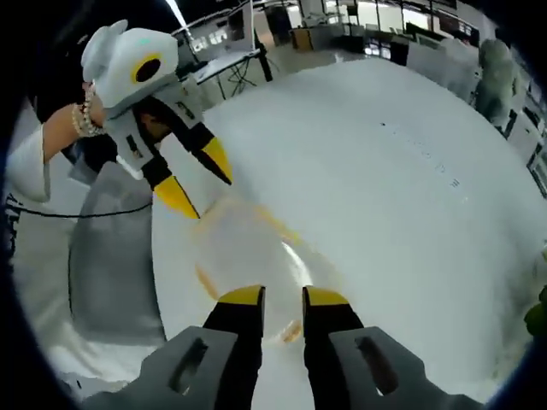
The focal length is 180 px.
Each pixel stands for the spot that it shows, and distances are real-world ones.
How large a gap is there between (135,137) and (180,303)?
25.9cm

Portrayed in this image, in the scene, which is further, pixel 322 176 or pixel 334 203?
pixel 322 176

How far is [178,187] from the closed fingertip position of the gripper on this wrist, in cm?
12.2

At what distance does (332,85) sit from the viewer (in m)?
0.49

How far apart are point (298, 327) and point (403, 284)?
150 mm

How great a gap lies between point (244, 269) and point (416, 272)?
24.9 cm

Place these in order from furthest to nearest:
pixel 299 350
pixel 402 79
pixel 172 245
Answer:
pixel 402 79
pixel 172 245
pixel 299 350

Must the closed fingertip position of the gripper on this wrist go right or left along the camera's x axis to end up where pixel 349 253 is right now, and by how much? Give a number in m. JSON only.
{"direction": "right", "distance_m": 0.084}

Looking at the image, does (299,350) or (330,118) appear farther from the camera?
(330,118)

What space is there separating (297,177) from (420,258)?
243mm

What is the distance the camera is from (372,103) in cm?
39.6

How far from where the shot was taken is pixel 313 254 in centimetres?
23.9

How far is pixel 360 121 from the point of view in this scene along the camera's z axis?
1.185ft

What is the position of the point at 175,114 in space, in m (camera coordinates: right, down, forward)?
(-0.098, -0.088, 0.134)

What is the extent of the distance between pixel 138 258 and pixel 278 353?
33.8 cm

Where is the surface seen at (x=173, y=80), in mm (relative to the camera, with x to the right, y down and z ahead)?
(-108, -129, 125)

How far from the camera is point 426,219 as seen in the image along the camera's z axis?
217mm

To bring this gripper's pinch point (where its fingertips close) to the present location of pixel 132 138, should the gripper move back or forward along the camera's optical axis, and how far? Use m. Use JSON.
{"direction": "back", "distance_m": 0.019}

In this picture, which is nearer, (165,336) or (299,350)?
(299,350)

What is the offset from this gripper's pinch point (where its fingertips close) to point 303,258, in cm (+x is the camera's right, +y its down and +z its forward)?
(2.1, 1.3, 11.2)

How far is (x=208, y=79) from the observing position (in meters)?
0.49

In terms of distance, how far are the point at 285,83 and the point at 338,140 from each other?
0.43 m

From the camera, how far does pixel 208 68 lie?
1.841 feet

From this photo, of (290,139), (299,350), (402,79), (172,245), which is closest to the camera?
(299,350)

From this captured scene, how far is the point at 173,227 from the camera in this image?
12.83 inches

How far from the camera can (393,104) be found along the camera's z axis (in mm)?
380

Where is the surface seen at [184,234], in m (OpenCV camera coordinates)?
(-0.183, 0.050, 0.310)
